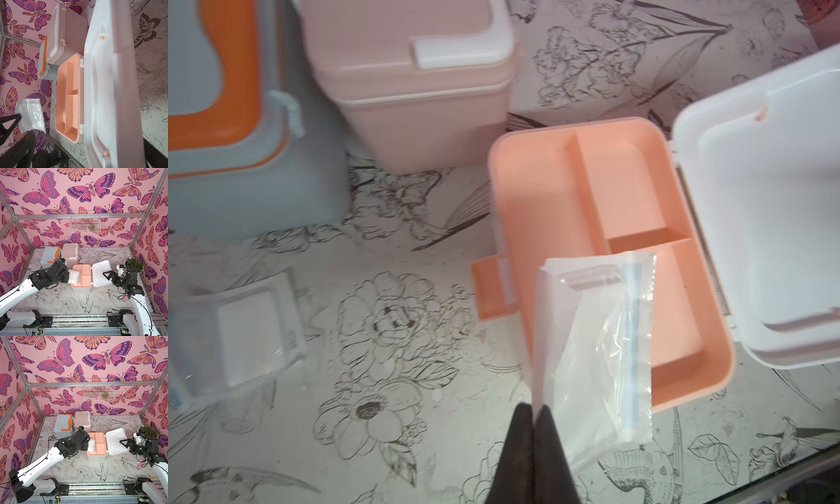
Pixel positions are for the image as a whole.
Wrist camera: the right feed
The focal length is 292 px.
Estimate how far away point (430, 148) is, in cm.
30.4
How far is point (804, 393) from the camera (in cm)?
37.4
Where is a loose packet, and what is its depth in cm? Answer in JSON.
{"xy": [234, 333], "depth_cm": 28.1}
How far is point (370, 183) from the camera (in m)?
0.337
